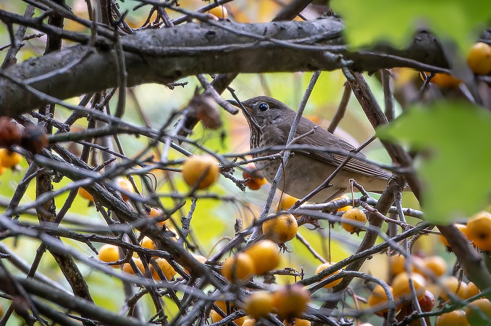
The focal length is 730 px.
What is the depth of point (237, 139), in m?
0.605
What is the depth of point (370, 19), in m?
0.256
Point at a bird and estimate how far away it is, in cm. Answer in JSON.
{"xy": [307, 156], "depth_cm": 54.9}
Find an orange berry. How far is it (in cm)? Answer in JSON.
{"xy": [443, 80], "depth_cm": 36.0}
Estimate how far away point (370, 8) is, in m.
0.256
